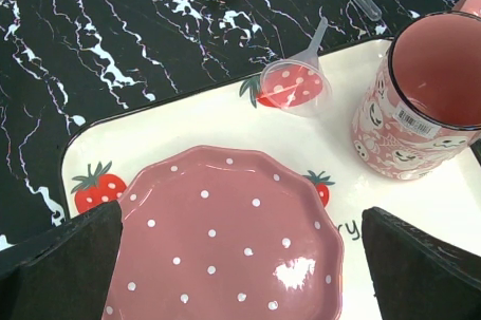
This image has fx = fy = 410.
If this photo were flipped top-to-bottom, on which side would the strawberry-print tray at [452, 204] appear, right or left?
right
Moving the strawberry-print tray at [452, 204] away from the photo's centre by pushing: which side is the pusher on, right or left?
left
